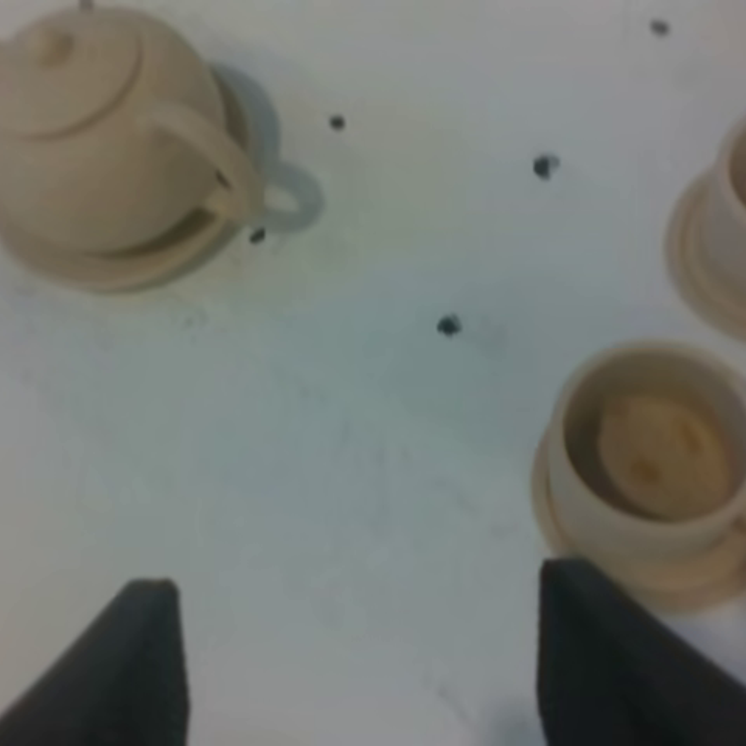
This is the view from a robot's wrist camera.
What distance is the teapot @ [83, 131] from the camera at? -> 30.5 centimeters from the camera.
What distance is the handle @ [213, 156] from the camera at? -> 30.6 centimeters from the camera.
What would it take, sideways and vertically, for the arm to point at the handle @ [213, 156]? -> Translate 3.6 centimeters left and 2.4 centimeters up.
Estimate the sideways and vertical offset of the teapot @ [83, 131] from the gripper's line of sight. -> 7.8 centimeters left and 3.2 centimeters up, then it's aligned.
